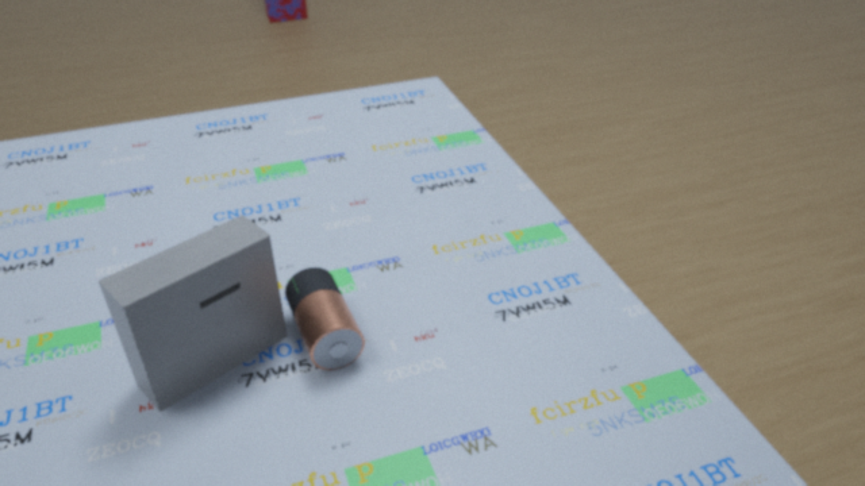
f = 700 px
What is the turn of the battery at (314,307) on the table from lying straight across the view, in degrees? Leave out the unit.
66
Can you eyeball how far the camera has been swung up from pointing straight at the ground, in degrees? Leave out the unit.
54
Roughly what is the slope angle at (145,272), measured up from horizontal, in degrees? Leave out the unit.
0
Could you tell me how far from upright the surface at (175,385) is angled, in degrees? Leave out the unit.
0
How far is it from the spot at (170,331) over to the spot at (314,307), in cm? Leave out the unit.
8
